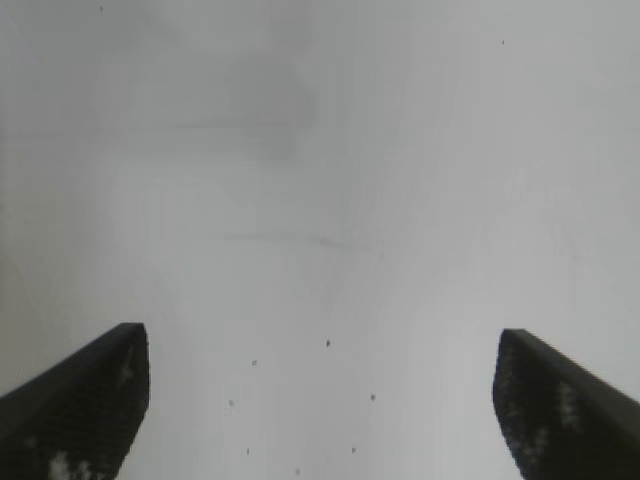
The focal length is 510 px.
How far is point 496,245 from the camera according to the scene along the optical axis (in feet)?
1.018

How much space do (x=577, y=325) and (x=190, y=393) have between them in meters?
0.240

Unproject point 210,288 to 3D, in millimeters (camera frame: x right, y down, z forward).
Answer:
(-70, 37, 316)

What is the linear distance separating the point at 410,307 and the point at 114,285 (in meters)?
0.182

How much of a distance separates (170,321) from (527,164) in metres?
0.236

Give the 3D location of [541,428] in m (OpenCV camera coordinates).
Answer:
(0.043, 0.039, 0.101)

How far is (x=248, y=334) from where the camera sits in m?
0.317

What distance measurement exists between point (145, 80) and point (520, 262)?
25.1 cm

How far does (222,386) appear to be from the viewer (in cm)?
31.9

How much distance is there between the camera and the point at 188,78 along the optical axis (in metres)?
0.310

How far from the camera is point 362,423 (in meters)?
0.318

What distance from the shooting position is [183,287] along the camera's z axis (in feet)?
1.040

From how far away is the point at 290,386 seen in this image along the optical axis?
1.043 feet

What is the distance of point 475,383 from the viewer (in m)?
0.315

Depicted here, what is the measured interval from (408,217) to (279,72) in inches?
4.60

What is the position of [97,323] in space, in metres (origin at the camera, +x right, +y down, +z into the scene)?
(-0.140, 0.059, 0.320)

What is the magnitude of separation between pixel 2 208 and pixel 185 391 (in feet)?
0.520

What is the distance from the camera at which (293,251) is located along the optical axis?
31.4 centimetres
